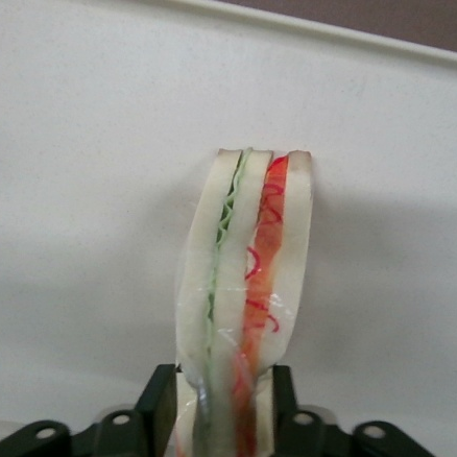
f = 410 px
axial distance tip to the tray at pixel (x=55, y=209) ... 0.06 m
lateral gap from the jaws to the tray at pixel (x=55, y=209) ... left by 0.09 m
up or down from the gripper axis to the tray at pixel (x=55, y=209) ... up
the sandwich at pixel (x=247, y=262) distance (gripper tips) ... 0.05 m
